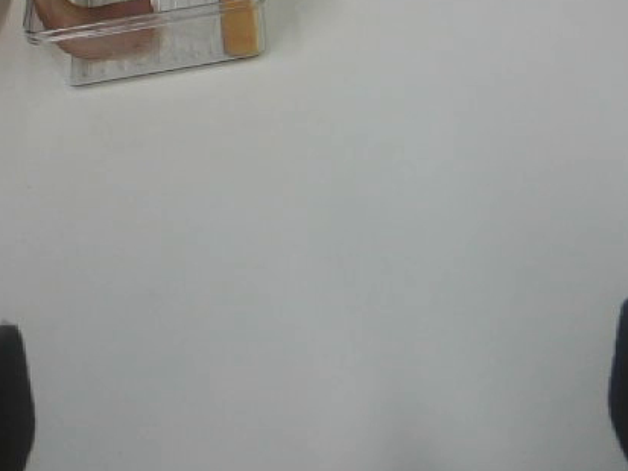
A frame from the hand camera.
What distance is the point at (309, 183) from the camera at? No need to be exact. Somewhere near 16 inches.
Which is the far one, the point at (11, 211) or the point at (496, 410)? The point at (11, 211), by depth.
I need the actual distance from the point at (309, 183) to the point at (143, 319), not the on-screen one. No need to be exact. Looks like 4 inches.
